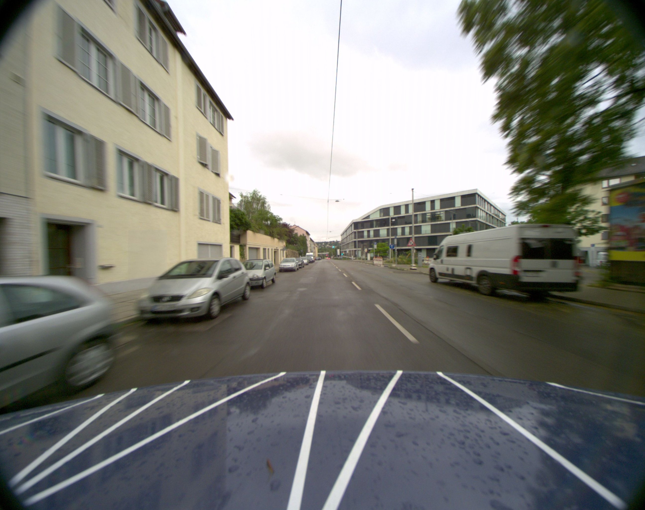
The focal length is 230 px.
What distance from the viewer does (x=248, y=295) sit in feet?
27.8

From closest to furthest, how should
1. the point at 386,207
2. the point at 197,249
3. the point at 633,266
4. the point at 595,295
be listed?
1. the point at 595,295
2. the point at 633,266
3. the point at 197,249
4. the point at 386,207

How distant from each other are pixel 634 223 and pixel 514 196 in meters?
3.73

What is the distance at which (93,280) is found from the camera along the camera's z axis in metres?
7.55

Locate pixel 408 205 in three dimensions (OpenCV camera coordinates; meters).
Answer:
(27.80, -17.06, 73.80)

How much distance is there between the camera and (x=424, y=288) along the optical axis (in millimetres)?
8772

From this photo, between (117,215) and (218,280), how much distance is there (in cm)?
580

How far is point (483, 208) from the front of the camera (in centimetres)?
6635

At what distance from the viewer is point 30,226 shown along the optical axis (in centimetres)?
596

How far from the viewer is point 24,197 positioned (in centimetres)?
572

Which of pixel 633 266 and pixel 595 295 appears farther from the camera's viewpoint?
pixel 633 266

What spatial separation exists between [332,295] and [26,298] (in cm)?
777

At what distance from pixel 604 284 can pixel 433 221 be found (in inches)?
2573

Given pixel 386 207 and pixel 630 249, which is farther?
pixel 386 207

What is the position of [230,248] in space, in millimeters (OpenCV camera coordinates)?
(-7610, -705, 18378)

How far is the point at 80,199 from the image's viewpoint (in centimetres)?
720

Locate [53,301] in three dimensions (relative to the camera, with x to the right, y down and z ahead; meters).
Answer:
(-3.07, 0.49, 2.58)

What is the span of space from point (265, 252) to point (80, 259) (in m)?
21.8

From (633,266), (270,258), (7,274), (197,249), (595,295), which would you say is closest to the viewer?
(7,274)

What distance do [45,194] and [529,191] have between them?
14939 millimetres

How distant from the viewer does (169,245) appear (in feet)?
37.0

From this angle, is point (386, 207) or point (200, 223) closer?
point (200, 223)

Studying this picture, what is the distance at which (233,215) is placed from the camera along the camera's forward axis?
19.9 m
